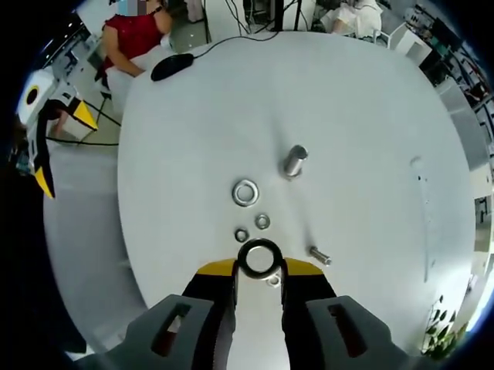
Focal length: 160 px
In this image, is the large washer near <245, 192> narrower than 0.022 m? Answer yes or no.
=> No
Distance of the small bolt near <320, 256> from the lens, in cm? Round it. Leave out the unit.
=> 16
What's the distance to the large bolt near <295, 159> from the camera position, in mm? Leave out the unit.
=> 166
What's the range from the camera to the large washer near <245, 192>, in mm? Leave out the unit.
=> 224
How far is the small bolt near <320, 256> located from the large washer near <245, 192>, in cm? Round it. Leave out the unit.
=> 13
